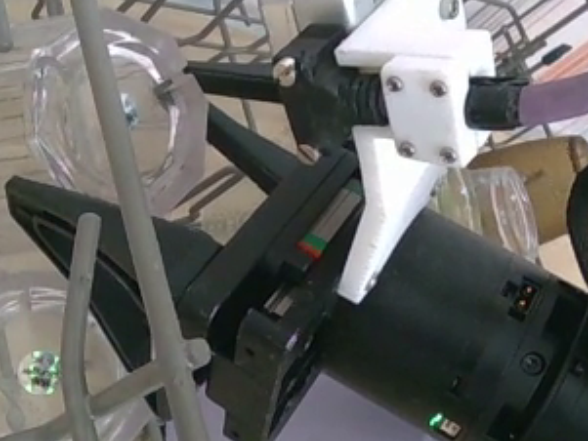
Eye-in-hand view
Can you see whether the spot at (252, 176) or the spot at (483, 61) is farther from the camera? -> the spot at (252, 176)
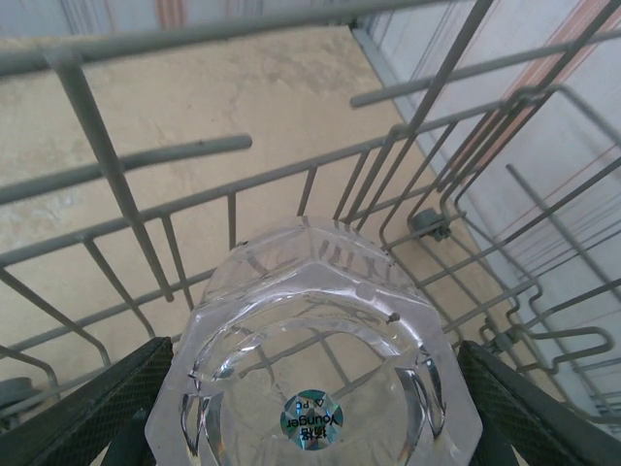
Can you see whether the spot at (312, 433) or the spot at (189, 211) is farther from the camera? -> the spot at (189, 211)
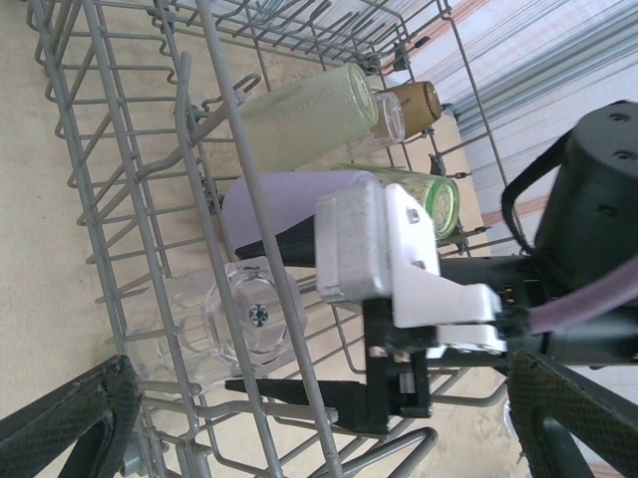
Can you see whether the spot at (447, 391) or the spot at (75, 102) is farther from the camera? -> the spot at (447, 391)
